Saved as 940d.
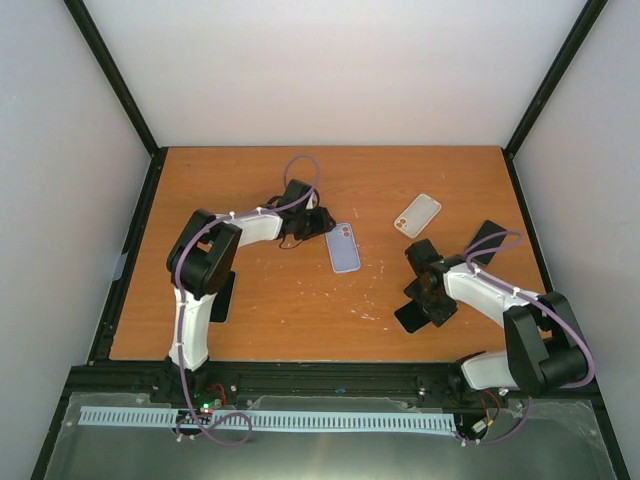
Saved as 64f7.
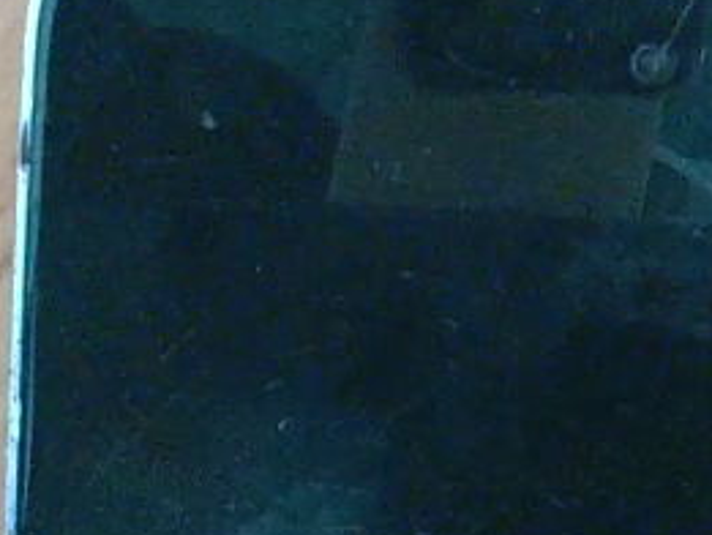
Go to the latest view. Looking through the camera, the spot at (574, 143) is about seven centimetres away.
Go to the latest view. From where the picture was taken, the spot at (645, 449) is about eight centimetres away.
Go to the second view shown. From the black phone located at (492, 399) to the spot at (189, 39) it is three centimetres.
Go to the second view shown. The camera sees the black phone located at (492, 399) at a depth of eight centimetres.
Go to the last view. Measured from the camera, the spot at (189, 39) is eight centimetres away.
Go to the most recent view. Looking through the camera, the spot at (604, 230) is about eight centimetres away.
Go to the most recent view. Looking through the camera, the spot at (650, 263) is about eight centimetres away.
